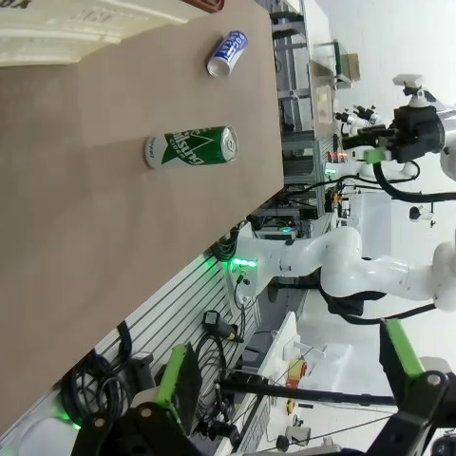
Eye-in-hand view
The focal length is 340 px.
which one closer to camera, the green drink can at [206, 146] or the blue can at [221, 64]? the green drink can
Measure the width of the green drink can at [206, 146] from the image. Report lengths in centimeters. approximately 5.0 centimeters
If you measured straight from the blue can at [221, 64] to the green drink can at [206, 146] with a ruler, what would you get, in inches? approximately 12.2 inches
